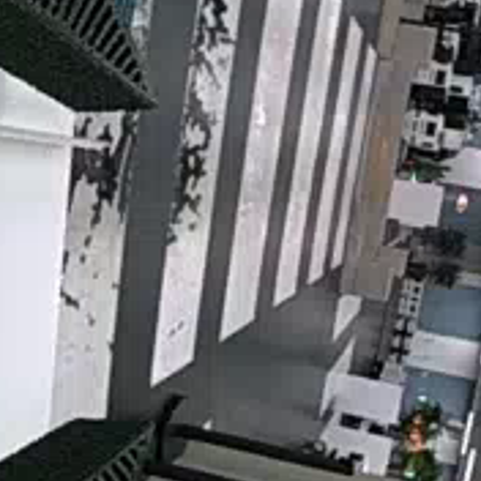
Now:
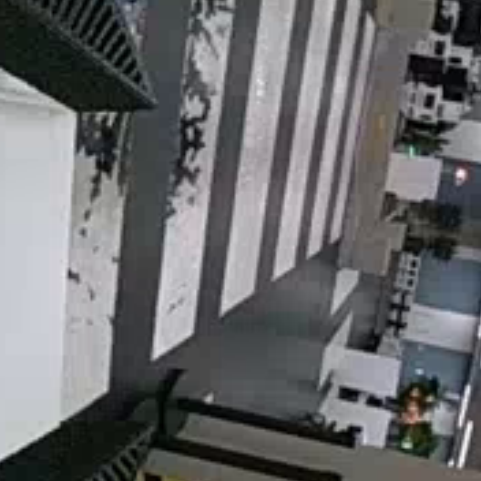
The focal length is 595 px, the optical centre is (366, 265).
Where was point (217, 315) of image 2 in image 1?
[217, 341]
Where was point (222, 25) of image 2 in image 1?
[224, 57]
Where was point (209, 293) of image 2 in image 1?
[208, 319]
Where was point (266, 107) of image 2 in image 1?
[267, 137]
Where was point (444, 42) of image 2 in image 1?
[445, 71]
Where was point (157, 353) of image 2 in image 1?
[156, 379]
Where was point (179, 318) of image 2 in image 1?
[178, 344]
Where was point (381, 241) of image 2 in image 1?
[383, 267]
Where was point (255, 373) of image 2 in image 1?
[255, 399]
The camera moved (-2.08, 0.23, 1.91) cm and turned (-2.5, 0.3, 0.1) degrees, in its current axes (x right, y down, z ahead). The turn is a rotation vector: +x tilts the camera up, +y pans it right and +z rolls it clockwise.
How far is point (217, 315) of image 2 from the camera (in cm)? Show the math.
Same point in image 1: (217, 341)
Lens distortion: small
Without the rotation = (217, 341) rotated by (2.5, -0.3, -0.1) degrees = (214, 315)
Parallax in x = 214 - 217 = -3 px, too small to triangulate
Depth: about 318.5 cm
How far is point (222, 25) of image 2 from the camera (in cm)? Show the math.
Same point in image 1: (224, 57)
Lens distortion: small
Without the rotation = (224, 57) rotated by (2.5, -0.3, -0.1) degrees = (218, 27)
Parallax in x = 218 - 222 = -4 px, too small to triangulate
Depth: about 251.9 cm
